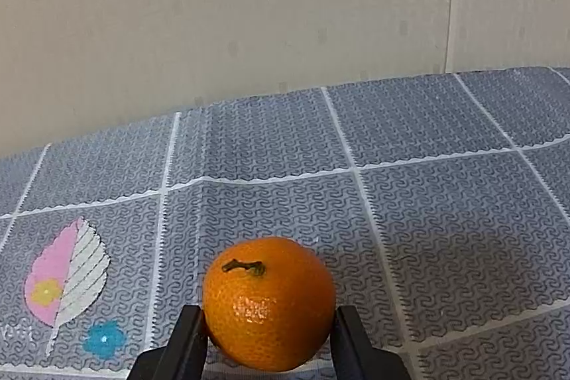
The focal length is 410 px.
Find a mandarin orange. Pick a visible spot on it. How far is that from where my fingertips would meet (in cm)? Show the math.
Where the fingertips would meet: pixel (271, 318), depth: about 12.9 cm
Mandarin orange: pixel (270, 303), depth: about 10.4 cm
Forward = object depth - fingertip depth = 10.4 - 12.9 = -2.5 cm
Right of the fingertips: about 0.0 cm
Down from the fingertips: about -1.1 cm
Total distance = sqrt(forward^2 + right^2 + down^2) = sqrt((-2.5)^2 + 0.0^2 + (-1.1)^2) = 2.7 cm
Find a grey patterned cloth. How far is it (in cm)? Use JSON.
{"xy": [476, 249], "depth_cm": 16.4}
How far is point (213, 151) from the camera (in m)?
0.234
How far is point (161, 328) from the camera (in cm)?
15.4
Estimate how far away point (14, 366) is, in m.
0.145
